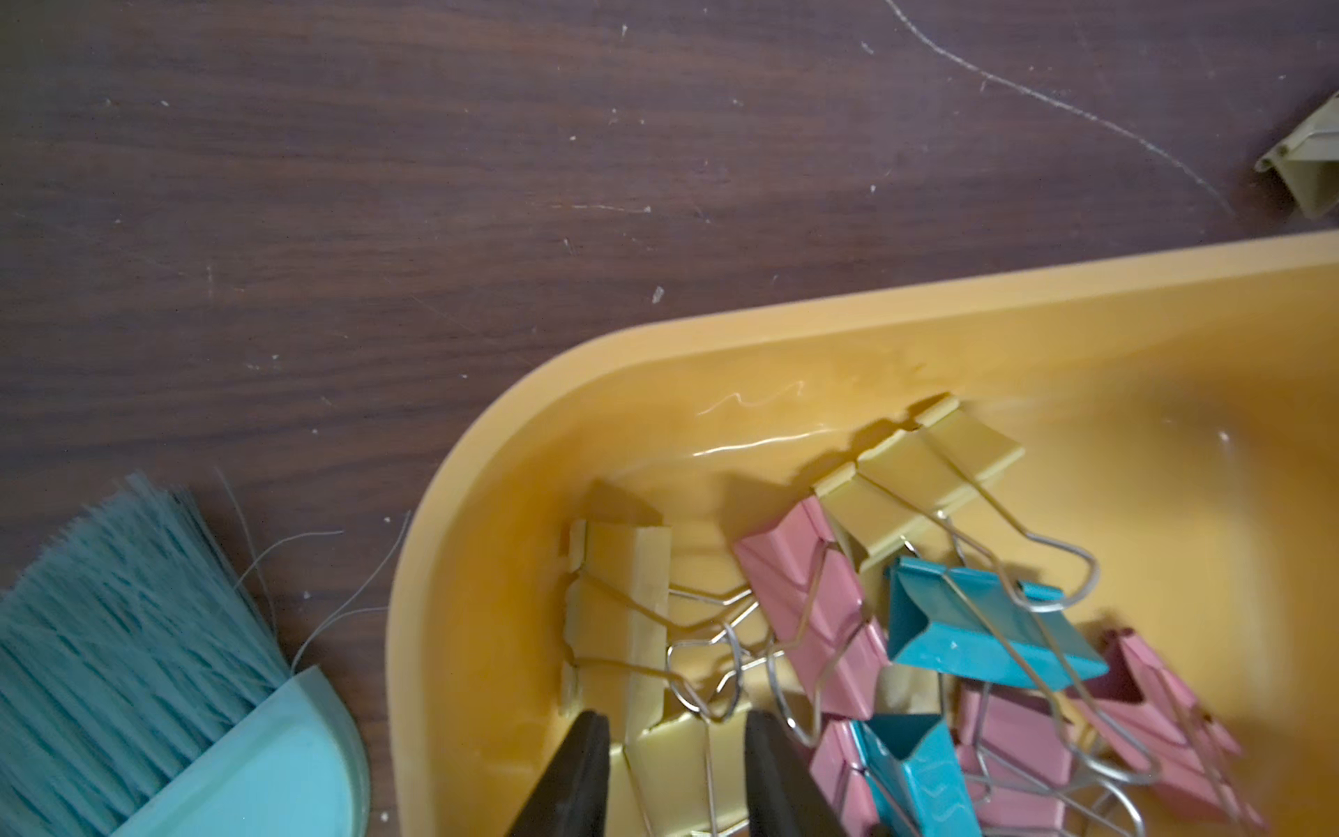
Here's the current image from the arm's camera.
How far is the pink clip @ (778, 556) from the teal binder clip @ (955, 614) in cm? Just the number.
Answer: 5.2
the teal binder clip @ (955, 614) broader than 4 centimetres
Answer: no
Range to the teal binder clip @ (955, 614) in cm? Just the number.
Answer: 13.1
Longest side of the teal binder clip @ (955, 614) — how long in cm? Just the number.
Answer: 5.9
